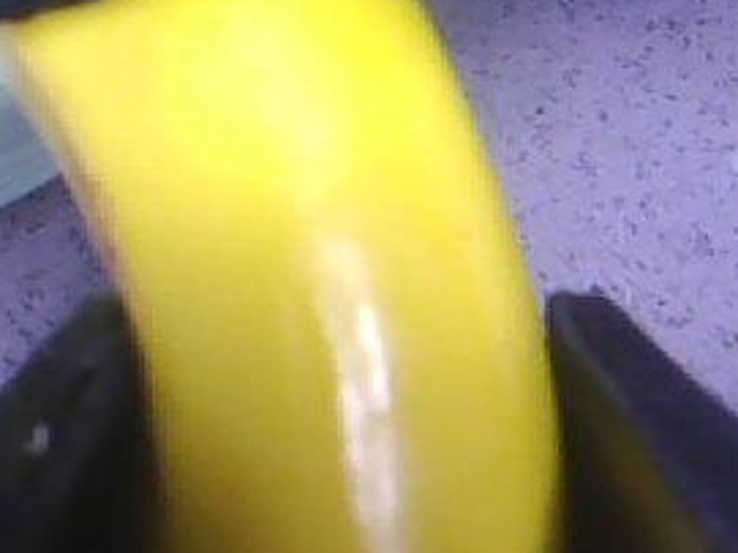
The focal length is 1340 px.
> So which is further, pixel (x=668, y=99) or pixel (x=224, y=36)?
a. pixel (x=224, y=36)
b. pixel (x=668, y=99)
b.
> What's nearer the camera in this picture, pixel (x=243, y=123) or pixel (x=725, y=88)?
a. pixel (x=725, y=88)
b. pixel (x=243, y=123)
b.
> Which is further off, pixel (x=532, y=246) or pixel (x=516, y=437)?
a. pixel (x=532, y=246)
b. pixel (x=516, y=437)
a.
